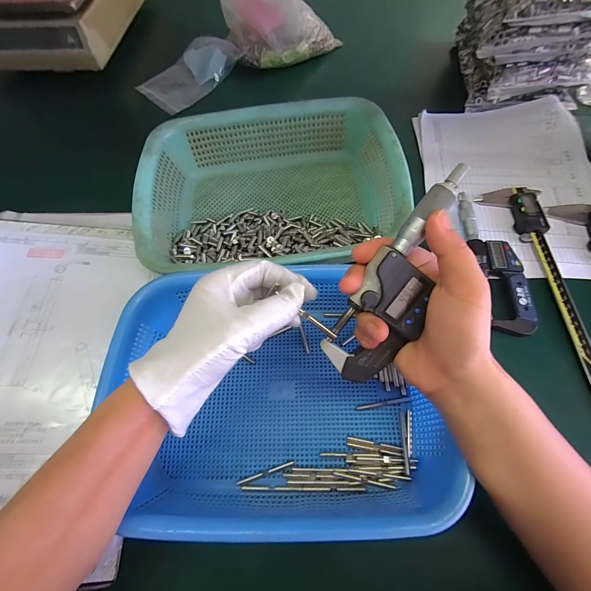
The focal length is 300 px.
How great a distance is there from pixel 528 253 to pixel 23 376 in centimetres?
55.1

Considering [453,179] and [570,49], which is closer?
[453,179]

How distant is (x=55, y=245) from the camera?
33.4 cm

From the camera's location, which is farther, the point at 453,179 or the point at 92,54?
the point at 92,54

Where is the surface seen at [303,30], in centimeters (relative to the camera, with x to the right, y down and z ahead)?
(1.5, -46.0, 52.4)

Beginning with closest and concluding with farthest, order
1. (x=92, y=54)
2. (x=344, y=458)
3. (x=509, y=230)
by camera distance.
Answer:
(x=344, y=458)
(x=509, y=230)
(x=92, y=54)

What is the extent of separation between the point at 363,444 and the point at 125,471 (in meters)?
0.19

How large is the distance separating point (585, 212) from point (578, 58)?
226 millimetres

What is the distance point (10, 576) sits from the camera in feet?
0.53

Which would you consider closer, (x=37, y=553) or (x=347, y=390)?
(x=37, y=553)

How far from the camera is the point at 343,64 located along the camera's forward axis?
1.942ft

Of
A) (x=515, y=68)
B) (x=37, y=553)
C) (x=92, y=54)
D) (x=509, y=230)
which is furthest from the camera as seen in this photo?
(x=92, y=54)

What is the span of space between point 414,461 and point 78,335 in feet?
1.12

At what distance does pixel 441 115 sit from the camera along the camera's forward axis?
0.47 metres

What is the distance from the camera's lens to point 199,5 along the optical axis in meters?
0.76

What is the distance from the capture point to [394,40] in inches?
23.91

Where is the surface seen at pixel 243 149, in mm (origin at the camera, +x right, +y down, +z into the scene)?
(-72, -203, 420)

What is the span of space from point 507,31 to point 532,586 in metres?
0.61

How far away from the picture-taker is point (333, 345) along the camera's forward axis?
218 mm

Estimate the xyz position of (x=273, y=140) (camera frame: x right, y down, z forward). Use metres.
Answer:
(-0.030, -0.212, 0.414)

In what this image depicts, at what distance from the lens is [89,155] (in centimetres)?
77.6

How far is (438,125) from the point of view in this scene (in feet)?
1.52

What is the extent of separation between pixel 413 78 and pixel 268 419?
2.245 ft
